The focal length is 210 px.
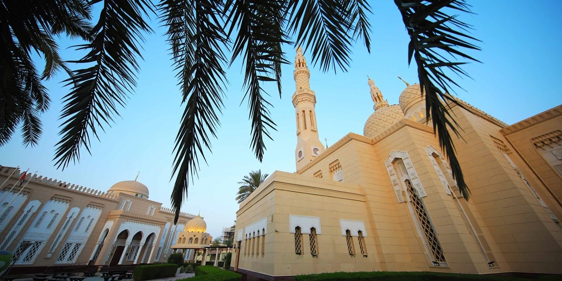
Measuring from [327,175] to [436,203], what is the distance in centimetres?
503

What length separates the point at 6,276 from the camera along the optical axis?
8867 millimetres

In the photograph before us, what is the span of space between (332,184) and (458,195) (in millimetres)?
4527

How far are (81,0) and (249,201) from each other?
841 centimetres

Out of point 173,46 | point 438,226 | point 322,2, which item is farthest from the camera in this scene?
point 438,226

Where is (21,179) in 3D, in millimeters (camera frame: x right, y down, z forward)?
(-17098, 2591, 13594)

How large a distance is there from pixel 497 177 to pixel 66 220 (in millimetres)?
25802

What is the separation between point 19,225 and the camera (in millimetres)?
13469

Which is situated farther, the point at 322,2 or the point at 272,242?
the point at 272,242

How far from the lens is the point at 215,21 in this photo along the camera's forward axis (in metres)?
1.93

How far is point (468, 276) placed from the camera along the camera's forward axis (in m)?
5.25

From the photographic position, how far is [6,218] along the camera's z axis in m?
13.0

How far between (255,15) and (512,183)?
9.78m

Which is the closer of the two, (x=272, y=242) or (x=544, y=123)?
(x=272, y=242)

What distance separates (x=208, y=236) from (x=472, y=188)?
944 inches

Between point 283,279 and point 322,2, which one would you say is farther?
point 283,279

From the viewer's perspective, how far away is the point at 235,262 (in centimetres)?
982

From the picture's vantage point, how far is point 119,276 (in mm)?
10516

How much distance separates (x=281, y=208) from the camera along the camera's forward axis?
6.81 metres

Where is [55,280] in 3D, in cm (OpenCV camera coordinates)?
(-925, 574, 844)

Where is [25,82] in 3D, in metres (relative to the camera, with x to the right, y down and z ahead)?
(-6.31, -1.43, 5.10)

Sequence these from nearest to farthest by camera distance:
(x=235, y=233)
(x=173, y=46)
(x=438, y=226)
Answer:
(x=173, y=46) < (x=438, y=226) < (x=235, y=233)

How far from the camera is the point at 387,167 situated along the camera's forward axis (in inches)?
364
